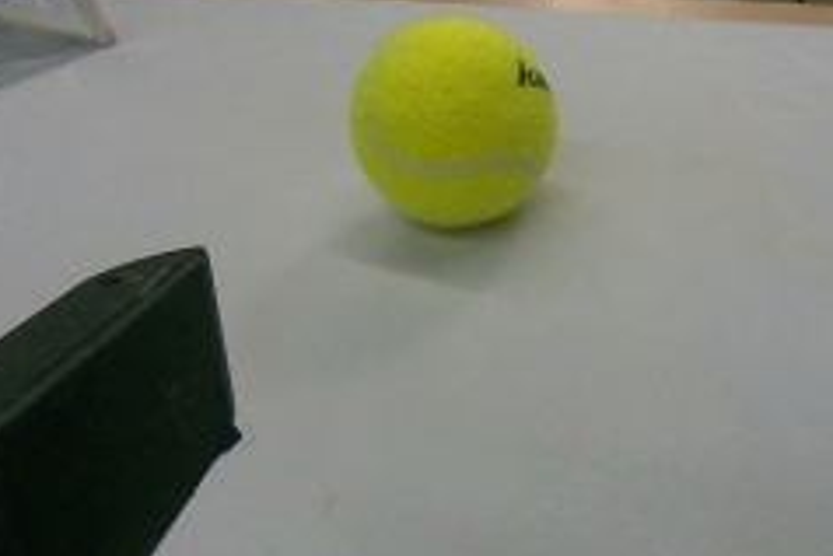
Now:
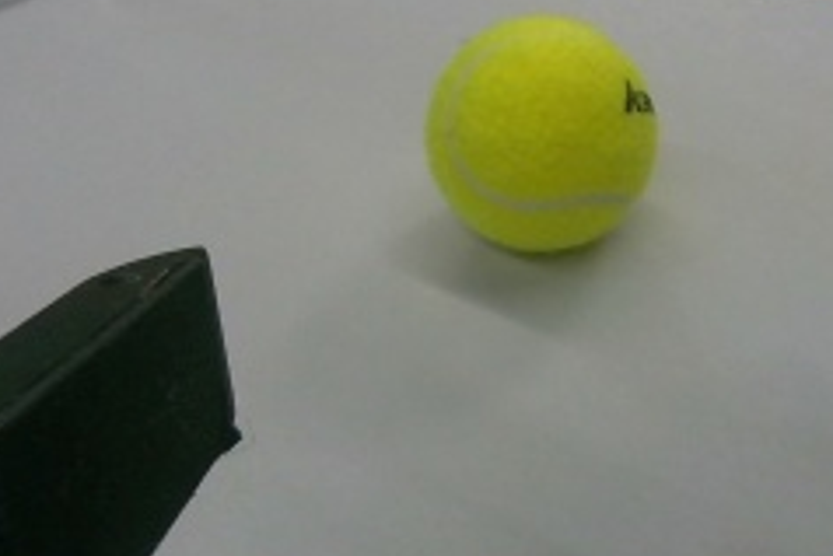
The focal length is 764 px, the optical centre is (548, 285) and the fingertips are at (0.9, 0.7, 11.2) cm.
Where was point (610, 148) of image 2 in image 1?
[509, 114]
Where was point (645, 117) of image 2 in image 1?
[540, 91]
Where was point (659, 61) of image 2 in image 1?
[574, 81]
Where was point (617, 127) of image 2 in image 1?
[513, 97]
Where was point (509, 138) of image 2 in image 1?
[417, 110]
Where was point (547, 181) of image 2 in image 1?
[454, 147]
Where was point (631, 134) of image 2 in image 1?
[527, 103]
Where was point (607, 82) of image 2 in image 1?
[500, 60]
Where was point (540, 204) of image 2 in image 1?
[452, 170]
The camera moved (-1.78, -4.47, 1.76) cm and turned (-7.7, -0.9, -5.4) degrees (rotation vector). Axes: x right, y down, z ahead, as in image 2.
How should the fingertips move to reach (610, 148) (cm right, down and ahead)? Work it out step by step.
Same point in image 1: (509, 114)
Lens distortion: small
Without the rotation = (509, 114) rotated by (7.7, 0.9, 5.4) degrees = (542, 0)
Disparity in y = 0 - 148 = -148 px
Pixels from centre = 0 - 285 = -285 px
Depth = (focal length * move down - pixels from centre * move ahead) / disparity = (764 * (-4.47) - (-285) * 1.76) / (-148) = (-3415.08 - (-501.6)) / (-148) = -2913.48 / (-148) = 19.7 cm
Right of the camera = (x - centre x) * depth / focal length = (610 - 548) * 19.7 / 764 = 1.6 cm
Down from the camera = (y - centre y) * depth / focal length = (148 - 285) * 19.7 / 764 = -3.5 cm
Offset = (right, down, depth) - fingertips = (1.6, -3.5, 19.7) - (0.9, 0.7, 11.2) = (0.7, -4.2, 8.5) cm
Between the fingers? no
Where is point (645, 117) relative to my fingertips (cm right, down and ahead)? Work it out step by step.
Same point in image 1: (540, 91)
Lens distortion: small
Without the rotation = (540, 91) rotated by (7.7, 0.9, 5.4) degrees = (576, -22)
Disparity in y = -22 - 117 = -139 px
Pixels from centre = -22 - 285 = -307 px
Depth = (focal length * move down - pixels from centre * move ahead) / disparity = (764 * (-4.47) - (-307) * 1.76) / (-139) = (-3415.08 - (-540.32)) / (-139) = -2874.76 / (-139) = 20.7 cm
Right of the camera = (x - centre x) * depth / focal length = (645 - 548) * 20.7 / 764 = 2.6 cm
Down from the camera = (y - centre y) * depth / focal length = (117 - 285) * 20.7 / 764 = -4.6 cm
Offset = (right, down, depth) - fingertips = (2.6, -4.6, 20.7) - (0.9, 0.7, 11.2) = (1.7, -5.3, 9.5) cm
Between the fingers? no
